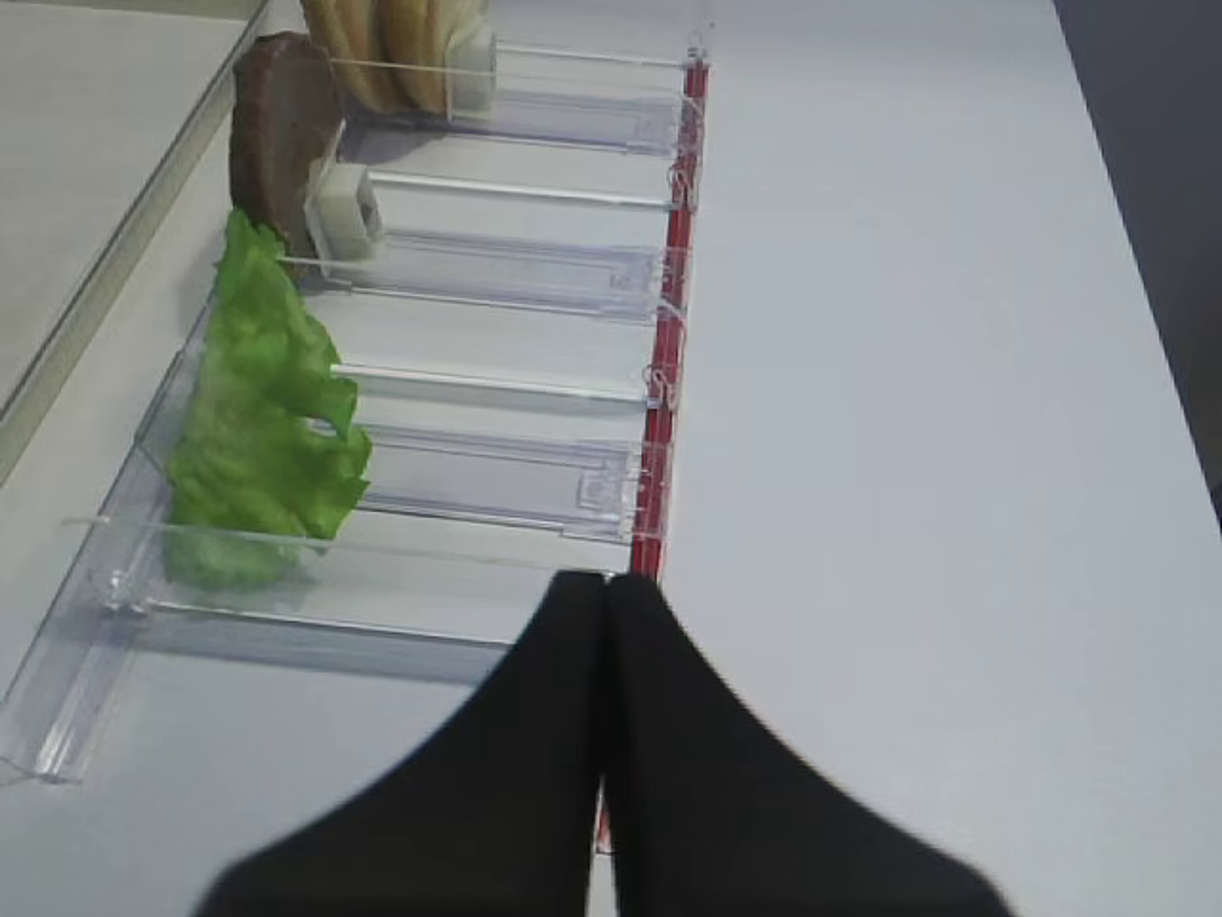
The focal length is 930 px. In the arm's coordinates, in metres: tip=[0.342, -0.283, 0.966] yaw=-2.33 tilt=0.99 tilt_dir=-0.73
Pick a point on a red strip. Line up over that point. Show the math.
Red strip: pixel (669, 365)
Spot straight below the gripper: (632, 875)
Offset right in the picture ≈ 0.017 m
Offset up in the picture ≈ 0.187 m
Picture right, in the arm's axes = (cos(yaw), sin(yaw)) = (cos(-2.33), sin(-2.33)) = (-0.688, -0.725)
Picture up, in the arm's axes = (-sin(yaw), cos(yaw)) = (0.725, -0.688)
Move = offset right * picture right + offset up * picture up = 0.017 * (-0.688, -0.725) + 0.187 * (0.725, -0.688) = (0.124, -0.141) m
New position = tip + move = (0.342, -0.283) + (0.124, -0.141) = (0.466, -0.424) m
Length of the move = sqrt(0.124^2 + (-0.141)^2) = 0.188 m
Lined up before the move (within 0.02 m)? 0.188 >= 0.02, so no
